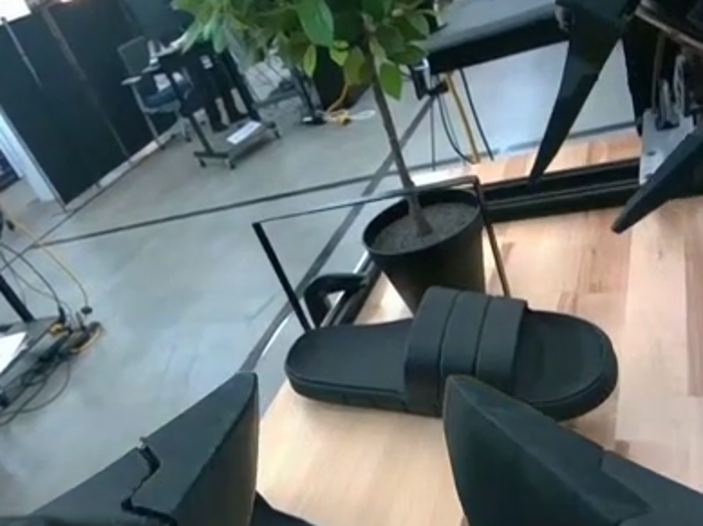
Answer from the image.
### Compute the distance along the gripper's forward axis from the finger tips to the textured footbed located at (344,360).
around 33.5 centimeters

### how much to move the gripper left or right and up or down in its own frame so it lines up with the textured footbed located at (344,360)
right 2.5 centimeters, down 15.7 centimeters

